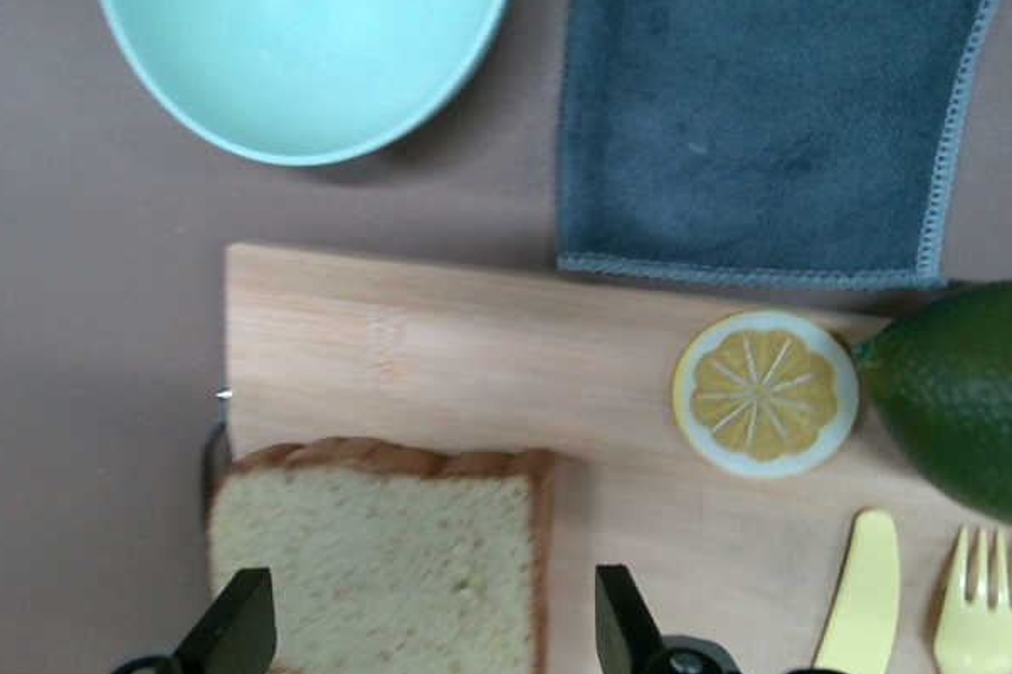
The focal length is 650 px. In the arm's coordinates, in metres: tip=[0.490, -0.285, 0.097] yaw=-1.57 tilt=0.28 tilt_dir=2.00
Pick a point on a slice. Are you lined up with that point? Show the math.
Slice: at (384, 580)
Where the gripper would land: (498, 464)
Error right in the picture ≈ -0.045 m
Error up in the picture ≈ -0.052 m
Picture right, in the arm's axes = (cos(yaw), sin(yaw)) = (cos(-1.57), sin(-1.57)) = (0.001, -1.000)
Picture up, in the arm's axes = (-sin(yaw), cos(yaw)) = (1.000, 0.001)
Move = error right * picture right + error up * picture up = -0.045 * (0.001, -1.000) + (-0.052) * (1.000, 0.001) = (-0.052, 0.045) m
Goal = tip + move = (0.490, -0.285) + (-0.052, 0.045) = (0.438, -0.240) m
Distance to move = sqrt((-0.052)^2 + 0.045^2) = 0.069 m
Lined up (within 0.02 m)? 0.069 >= 0.02, so no
